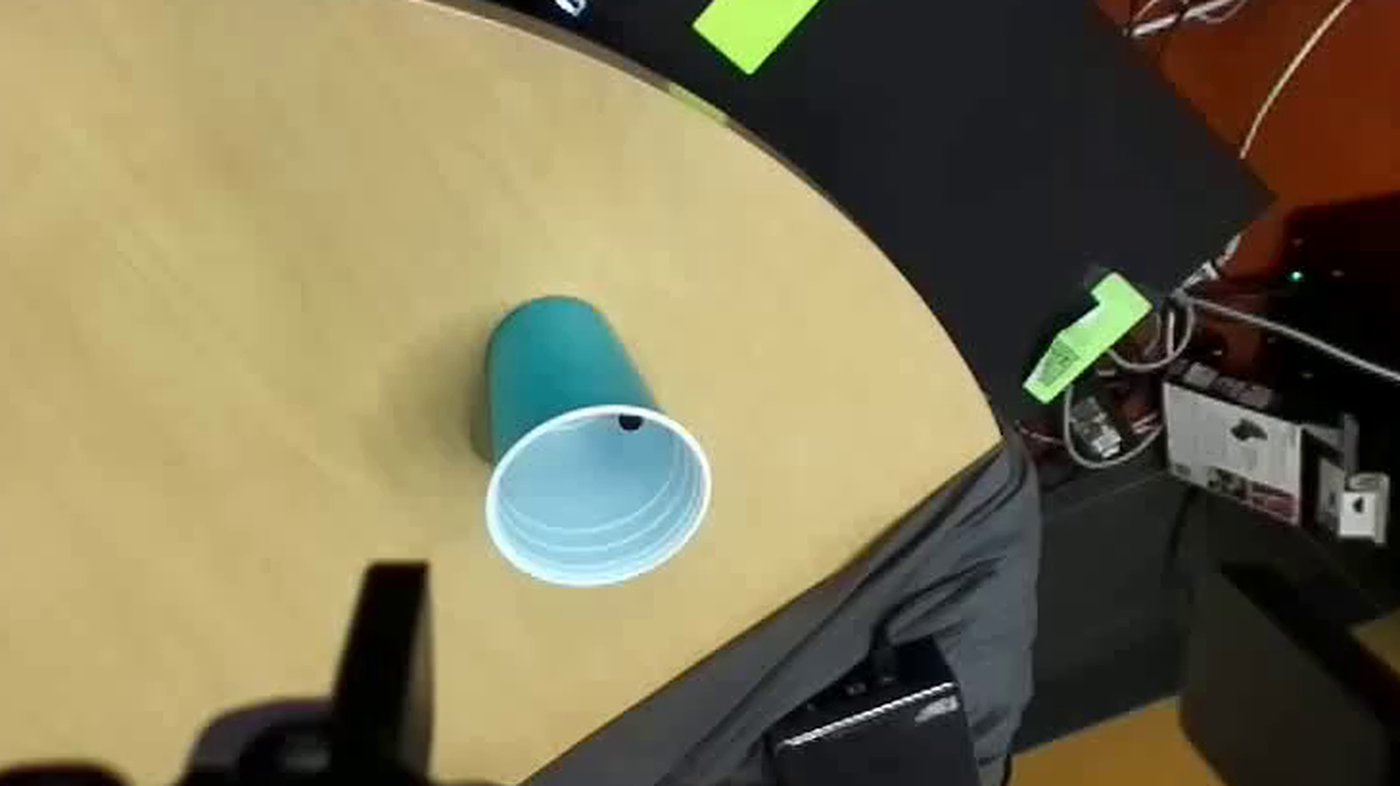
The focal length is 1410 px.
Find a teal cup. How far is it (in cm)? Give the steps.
Pixel: (603, 472)
Opposite edges: (597, 586), (600, 315)
Size in pixels = √((600 − 597)² + (586 − 315)²) = 271 px
Physical size ≈ 12.8 cm
Depth = focal length × physical size ÷ size in pixels = 1410 × 12.8 ÷ 271 = 66.6 cm
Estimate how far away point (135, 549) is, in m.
0.719
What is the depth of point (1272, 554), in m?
2.017
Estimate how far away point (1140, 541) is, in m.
1.976
